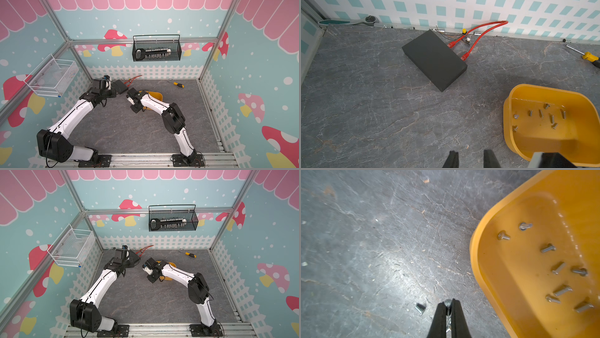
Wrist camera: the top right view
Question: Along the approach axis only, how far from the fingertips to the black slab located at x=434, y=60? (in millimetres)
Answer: ~271 millimetres

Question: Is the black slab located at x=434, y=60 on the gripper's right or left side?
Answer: Left

